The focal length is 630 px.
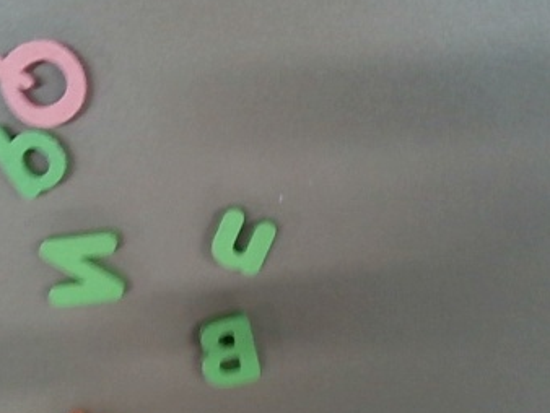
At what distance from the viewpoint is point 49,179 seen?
0.821 ft

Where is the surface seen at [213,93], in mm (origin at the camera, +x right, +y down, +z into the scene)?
(-25, -46, 260)

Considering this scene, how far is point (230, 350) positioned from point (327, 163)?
92 millimetres

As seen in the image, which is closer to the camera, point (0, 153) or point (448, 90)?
point (0, 153)

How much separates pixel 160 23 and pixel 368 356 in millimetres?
173

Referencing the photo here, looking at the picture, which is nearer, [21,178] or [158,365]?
[21,178]

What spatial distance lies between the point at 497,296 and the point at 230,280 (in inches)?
4.85

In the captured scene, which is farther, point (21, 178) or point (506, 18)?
point (506, 18)

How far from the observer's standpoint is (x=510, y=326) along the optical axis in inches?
11.88

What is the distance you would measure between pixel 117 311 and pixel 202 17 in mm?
129

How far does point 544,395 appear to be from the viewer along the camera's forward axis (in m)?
0.31

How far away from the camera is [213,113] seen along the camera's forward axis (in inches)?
10.29

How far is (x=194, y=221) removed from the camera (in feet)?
0.89

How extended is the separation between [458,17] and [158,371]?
198mm

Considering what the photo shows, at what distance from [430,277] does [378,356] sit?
4.4cm

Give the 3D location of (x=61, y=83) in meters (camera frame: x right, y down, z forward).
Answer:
(-0.086, -0.049, 0.250)

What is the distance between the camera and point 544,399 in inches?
12.32

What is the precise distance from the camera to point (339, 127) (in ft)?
0.89

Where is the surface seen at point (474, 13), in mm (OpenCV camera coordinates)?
(79, -77, 269)

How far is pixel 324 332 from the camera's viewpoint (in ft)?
0.95

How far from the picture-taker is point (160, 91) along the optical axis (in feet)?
0.84
